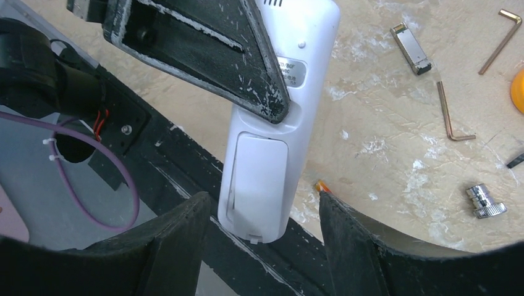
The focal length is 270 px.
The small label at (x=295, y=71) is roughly 1.1 cm across.
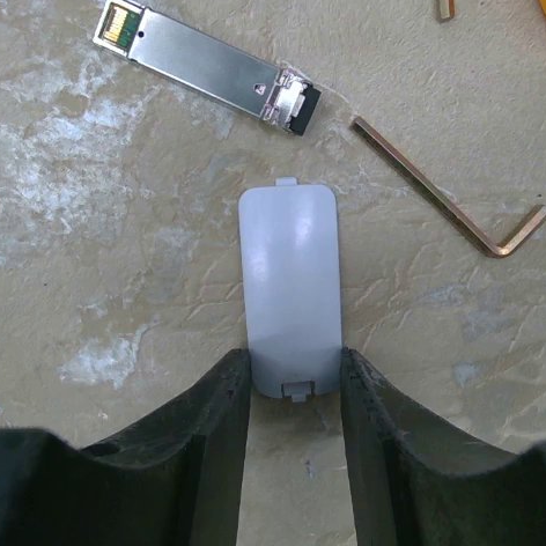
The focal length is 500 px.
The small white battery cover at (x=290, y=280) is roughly 2.8 cm across.
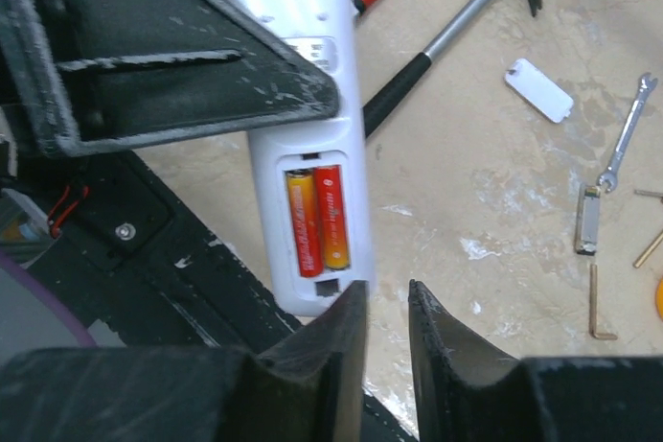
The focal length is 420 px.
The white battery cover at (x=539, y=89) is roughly 2.7 cm across.
